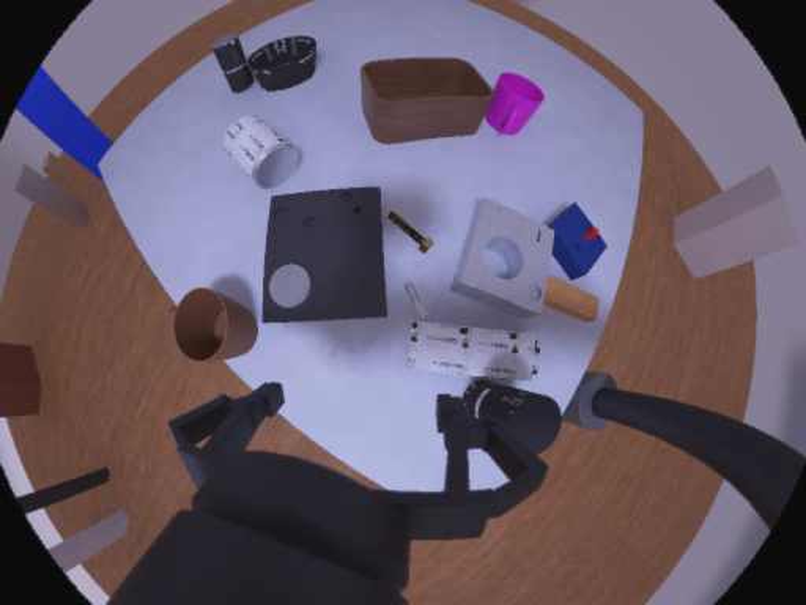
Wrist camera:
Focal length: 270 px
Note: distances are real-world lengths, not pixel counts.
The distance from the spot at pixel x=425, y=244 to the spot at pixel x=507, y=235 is 101 millimeters.
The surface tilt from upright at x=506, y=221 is 90°.
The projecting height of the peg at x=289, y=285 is 11 millimeters.
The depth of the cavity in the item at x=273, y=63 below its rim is 67 millimeters.
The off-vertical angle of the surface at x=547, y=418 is 90°.
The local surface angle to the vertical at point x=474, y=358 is 77°.
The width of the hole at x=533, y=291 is 23 millimeters.
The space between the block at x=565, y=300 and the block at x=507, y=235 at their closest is 10 millimeters.
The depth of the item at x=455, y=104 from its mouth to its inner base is 79 millimeters.
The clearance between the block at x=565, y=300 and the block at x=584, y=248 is 18 millimeters.
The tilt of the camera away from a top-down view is 11°.
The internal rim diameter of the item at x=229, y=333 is 73 millimeters.
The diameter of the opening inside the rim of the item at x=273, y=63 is 136 millimeters.
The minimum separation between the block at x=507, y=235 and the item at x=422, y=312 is 40 millimeters.
